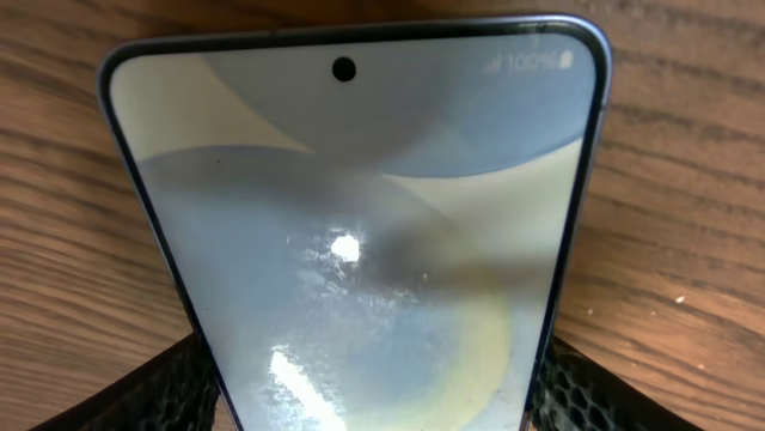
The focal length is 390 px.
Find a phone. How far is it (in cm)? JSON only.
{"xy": [360, 157], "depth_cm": 6.1}
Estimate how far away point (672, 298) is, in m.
0.086
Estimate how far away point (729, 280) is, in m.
0.083
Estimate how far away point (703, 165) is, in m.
0.070
